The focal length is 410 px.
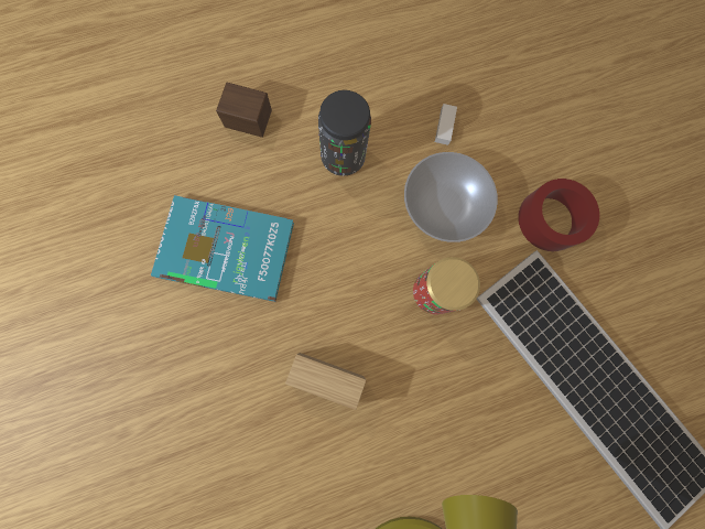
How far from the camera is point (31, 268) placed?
64.4 centimetres

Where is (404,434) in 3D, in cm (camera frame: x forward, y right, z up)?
(62.5, 8.0, -26.0)

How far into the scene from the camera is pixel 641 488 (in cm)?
61.0

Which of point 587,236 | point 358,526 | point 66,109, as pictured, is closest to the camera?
point 358,526

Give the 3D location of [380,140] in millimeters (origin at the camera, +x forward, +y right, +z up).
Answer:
(707, 49, 214)

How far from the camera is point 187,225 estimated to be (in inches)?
25.54

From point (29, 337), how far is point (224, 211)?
1.154 feet

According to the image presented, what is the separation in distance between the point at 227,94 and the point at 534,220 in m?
0.527

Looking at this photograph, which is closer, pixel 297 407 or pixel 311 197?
pixel 297 407

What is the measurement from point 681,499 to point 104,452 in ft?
2.820

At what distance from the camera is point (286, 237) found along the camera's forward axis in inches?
25.67

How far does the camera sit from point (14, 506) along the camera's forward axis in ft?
1.920

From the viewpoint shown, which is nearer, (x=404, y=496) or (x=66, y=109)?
(x=404, y=496)

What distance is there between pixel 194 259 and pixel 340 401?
0.313m

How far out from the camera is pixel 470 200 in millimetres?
686

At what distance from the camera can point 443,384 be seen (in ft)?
2.101

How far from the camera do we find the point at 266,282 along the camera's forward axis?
63.8 cm
